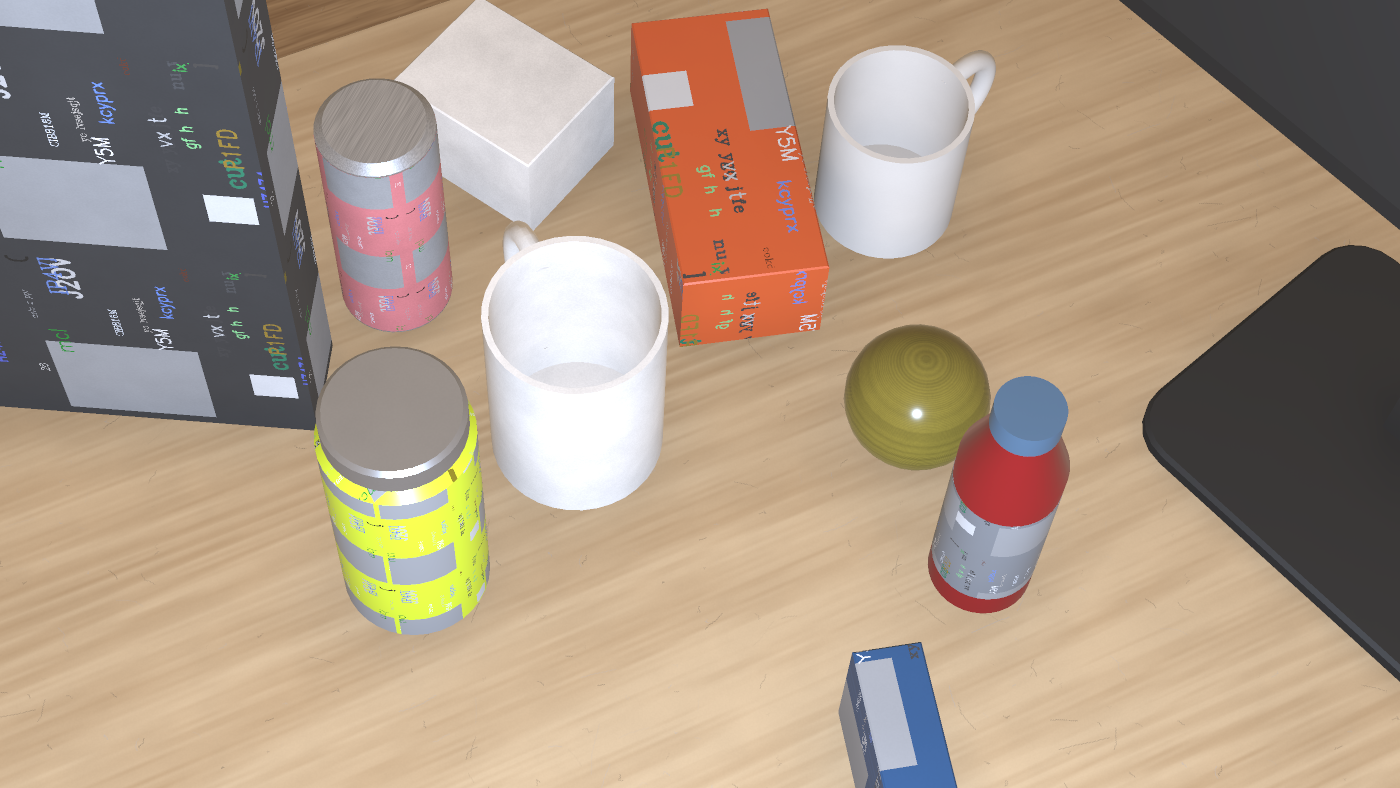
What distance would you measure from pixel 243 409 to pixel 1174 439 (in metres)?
0.431

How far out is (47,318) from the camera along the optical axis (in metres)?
0.987

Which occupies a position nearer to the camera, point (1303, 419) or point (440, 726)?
point (440, 726)

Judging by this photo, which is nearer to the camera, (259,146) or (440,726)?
(259,146)

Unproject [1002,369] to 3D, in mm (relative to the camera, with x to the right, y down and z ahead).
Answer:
(145, -12, 1089)

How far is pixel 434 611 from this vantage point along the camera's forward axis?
0.985m

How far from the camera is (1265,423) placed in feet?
3.504

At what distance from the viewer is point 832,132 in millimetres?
1067

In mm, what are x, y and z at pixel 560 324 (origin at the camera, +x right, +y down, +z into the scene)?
(-64, -32, 1047)

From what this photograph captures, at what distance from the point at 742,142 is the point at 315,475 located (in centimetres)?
25.4

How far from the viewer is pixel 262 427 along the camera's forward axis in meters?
1.058

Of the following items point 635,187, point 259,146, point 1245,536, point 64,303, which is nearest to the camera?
point 259,146

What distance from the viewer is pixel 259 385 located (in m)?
1.024

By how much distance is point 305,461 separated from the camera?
105.0 cm

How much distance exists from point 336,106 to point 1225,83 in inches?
15.25

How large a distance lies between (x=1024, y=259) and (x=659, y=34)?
0.690 ft

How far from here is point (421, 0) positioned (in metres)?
2.130

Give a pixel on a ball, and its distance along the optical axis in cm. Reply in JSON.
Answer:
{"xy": [915, 396], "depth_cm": 100.7}
